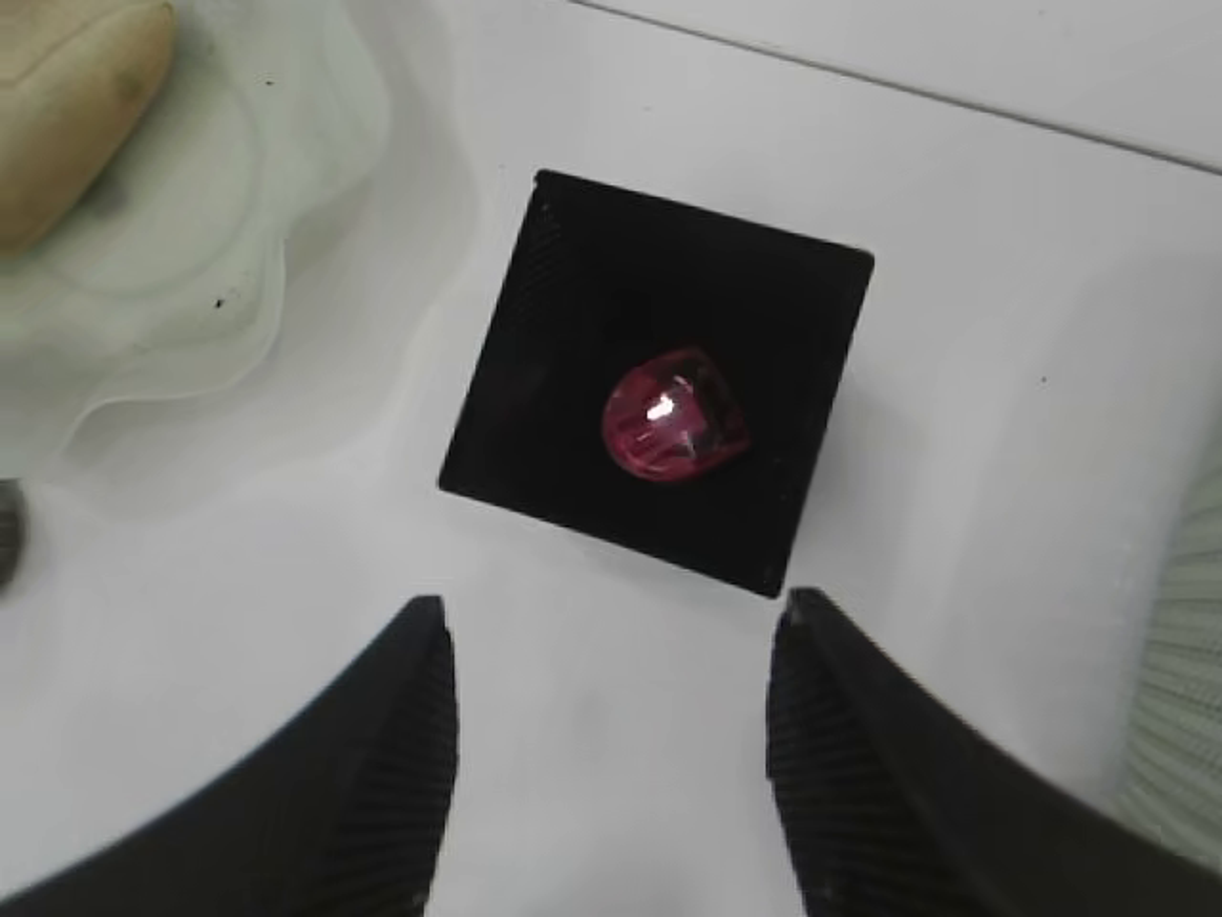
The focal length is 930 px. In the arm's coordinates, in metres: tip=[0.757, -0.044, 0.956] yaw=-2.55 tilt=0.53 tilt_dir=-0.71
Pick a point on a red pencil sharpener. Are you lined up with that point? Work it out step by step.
Red pencil sharpener: at (673, 419)
Going straight down, the gripper lands at: (649, 576)
Offset right in the image: about 0.002 m
Offset up in the image: about 0.035 m
Image right, in the arm's axes = (cos(yaw), sin(yaw)) = (cos(-2.55), sin(-2.55)) = (-0.830, -0.558)
Image up, in the arm's axes = (-sin(yaw), cos(yaw)) = (0.558, -0.830)
Move = offset right * image right + offset up * image up = 0.002 * (-0.830, -0.558) + 0.035 * (0.558, -0.830) = (0.018, -0.030) m
Target = tip + move = (0.757, -0.044) + (0.018, -0.030) = (0.775, -0.074) m
Distance to move = sqrt(0.018^2 + (-0.030)^2) = 0.035 m
Lined up (within 0.02 m)? 0.035 >= 0.02, so no
